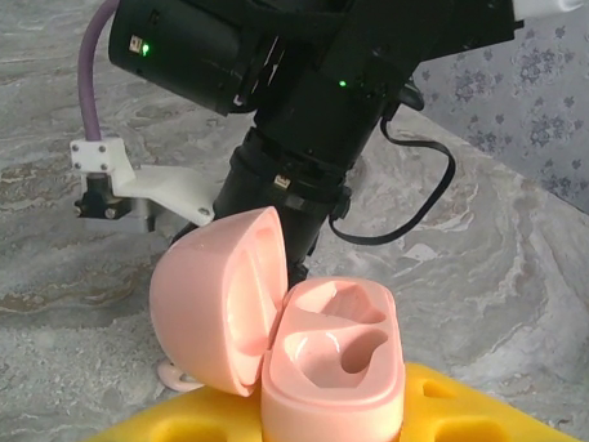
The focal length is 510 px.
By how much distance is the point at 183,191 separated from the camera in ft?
0.80

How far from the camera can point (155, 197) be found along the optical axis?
242mm

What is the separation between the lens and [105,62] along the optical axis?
50.1 centimetres

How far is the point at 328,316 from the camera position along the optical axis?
0.08 metres

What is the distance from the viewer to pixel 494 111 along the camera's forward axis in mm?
656

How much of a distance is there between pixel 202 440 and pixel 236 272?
24 millimetres

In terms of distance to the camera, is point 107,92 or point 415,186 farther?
point 415,186

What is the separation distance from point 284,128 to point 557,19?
504mm

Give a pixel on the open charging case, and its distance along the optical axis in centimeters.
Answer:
[329,351], 7.4 centimeters

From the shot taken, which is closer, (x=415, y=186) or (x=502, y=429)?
(x=502, y=429)

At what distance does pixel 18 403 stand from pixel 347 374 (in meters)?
0.27

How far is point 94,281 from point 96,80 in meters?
0.23

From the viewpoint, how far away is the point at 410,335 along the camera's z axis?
0.39 metres

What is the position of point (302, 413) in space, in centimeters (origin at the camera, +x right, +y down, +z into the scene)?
(0.1, 2.3, 6.2)

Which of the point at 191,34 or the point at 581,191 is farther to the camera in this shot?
the point at 581,191

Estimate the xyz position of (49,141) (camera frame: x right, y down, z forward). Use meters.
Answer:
(-0.197, -0.065, 0.411)

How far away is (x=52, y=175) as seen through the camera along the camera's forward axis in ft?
1.28

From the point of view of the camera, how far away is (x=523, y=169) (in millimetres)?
679
